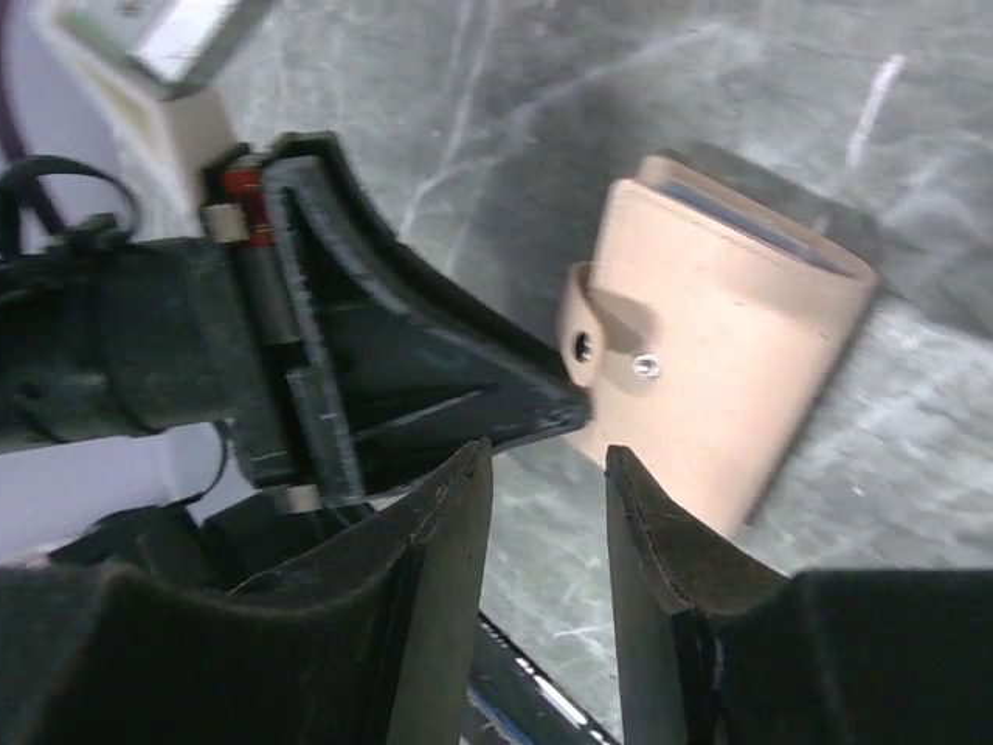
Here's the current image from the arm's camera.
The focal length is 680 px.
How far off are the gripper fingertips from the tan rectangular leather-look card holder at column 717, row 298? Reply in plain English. Close to 7.2 cm.
